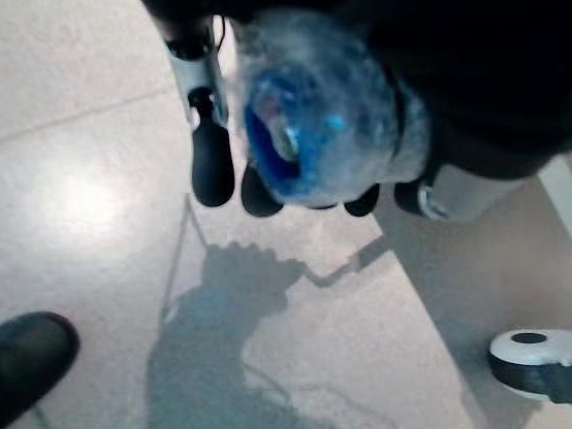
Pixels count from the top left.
Q: What's the as-the-crow-flies distance from the spot at <72, 385> to the spot at <260, 219>?
(1) 17 centimetres
(2) 25 centimetres
(3) 11 centimetres
A: 2
Q: camera to the spot at <417, 377> distance pls
(1) 236 centimetres
(2) 43 centimetres
(3) 133 centimetres
(4) 76 centimetres
A: 2
Q: The spot at <260, 219>: less than 60 centimetres from camera?
(1) Yes
(2) No
A: 1
Q: Measure how far the spot at <291, 187> and the spot at <417, 377> are from each other.
(1) 90 centimetres
(2) 45 centimetres
(3) 128 centimetres
(4) 64 centimetres
A: 2
Q: How much is the distance from the spot at <22, 208> to the spot at <412, 119>?
(1) 39 centimetres
(2) 121 centimetres
(3) 22 centimetres
(4) 69 centimetres
A: 1
Q: the spot at <22, 208> vs the spot at <410, 96>, which is further away
(1) the spot at <22, 208>
(2) the spot at <410, 96>
A: 1
Q: Check: the spot at <291, 187> nearer than 10 centimetres to camera?
(1) Yes
(2) No
A: 1
